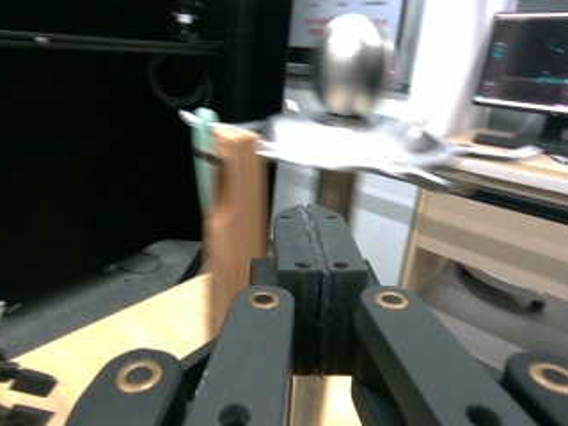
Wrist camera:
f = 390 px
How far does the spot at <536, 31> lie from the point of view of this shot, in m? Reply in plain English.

Looks like 1.47 meters.

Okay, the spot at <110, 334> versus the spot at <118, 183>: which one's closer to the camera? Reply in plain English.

The spot at <110, 334> is the nearer one.

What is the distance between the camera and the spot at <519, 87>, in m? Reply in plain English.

I'd say 1.54 meters.

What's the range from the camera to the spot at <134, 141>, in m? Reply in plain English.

Estimated at 1.54 meters.

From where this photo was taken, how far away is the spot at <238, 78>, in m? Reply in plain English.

Close to 1.50 meters.

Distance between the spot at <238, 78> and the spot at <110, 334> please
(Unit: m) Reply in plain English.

Roughly 1.15 meters.

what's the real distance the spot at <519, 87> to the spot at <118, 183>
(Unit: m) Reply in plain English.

I'd say 1.65 meters.

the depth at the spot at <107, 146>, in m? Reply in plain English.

The spot at <107, 146> sits about 1.46 meters away.

